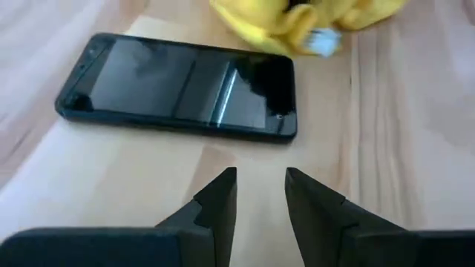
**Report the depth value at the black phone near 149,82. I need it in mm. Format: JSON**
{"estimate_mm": 166}

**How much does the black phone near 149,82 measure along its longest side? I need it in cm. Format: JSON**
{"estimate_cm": 15.6}

